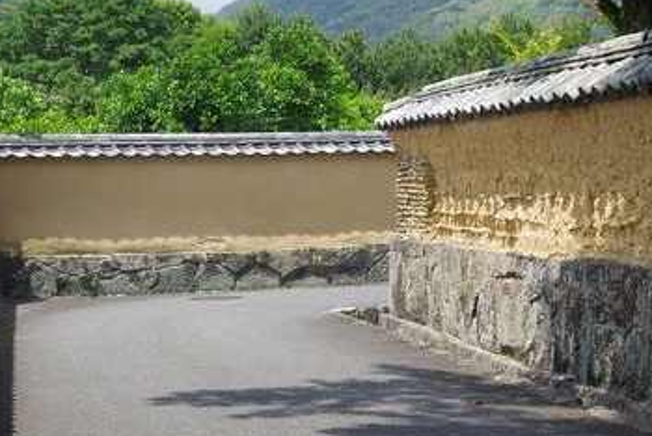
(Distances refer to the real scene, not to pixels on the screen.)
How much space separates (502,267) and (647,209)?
2.45 meters

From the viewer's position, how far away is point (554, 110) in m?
10.4

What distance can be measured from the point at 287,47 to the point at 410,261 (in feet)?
61.9

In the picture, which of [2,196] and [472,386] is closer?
[472,386]

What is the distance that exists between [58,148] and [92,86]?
2794 cm

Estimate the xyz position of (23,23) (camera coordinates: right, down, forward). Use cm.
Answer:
(-1255, -810, 5175)

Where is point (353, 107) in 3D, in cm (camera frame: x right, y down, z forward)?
(63, -264, 3038)

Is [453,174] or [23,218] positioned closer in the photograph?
[453,174]

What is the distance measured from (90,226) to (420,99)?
810 centimetres

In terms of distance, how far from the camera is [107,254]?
2035 centimetres

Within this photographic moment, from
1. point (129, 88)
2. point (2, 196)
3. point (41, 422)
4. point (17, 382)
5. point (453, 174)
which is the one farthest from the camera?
point (129, 88)

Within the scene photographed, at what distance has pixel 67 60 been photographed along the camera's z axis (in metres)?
50.1

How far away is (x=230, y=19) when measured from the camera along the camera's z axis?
68578 mm

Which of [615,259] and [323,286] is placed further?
[323,286]

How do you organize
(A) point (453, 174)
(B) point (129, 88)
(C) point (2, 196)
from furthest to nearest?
(B) point (129, 88), (C) point (2, 196), (A) point (453, 174)

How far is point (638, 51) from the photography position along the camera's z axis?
932 centimetres

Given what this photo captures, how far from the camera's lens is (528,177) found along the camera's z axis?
1117 centimetres

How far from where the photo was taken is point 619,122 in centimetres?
950

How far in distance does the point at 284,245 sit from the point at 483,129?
9.53 m

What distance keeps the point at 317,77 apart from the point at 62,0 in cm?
2273

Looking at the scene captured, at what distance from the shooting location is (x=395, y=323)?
1436 centimetres

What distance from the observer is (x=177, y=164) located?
20.8 m

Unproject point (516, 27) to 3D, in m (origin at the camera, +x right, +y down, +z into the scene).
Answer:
(6.15, -6.20, 41.99)
